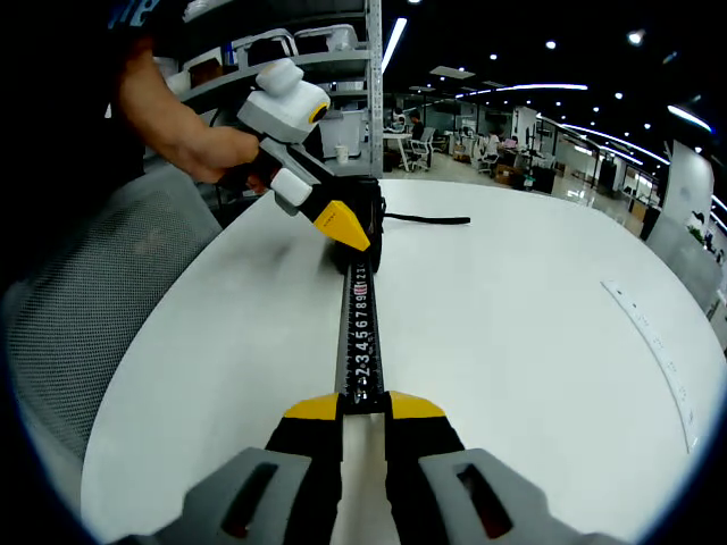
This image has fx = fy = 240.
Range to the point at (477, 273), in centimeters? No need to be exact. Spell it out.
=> twenty-four centimetres
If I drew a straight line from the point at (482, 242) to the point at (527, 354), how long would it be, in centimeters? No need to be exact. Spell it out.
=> nineteen centimetres
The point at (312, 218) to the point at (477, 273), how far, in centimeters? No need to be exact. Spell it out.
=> eighteen centimetres
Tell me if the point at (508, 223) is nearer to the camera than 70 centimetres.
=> yes
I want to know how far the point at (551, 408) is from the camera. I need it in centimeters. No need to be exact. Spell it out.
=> eleven centimetres
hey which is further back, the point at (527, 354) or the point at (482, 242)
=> the point at (482, 242)
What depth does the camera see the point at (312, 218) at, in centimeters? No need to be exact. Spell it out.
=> nineteen centimetres
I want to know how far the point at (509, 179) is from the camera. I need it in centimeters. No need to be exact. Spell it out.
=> three hundred seventy-five centimetres
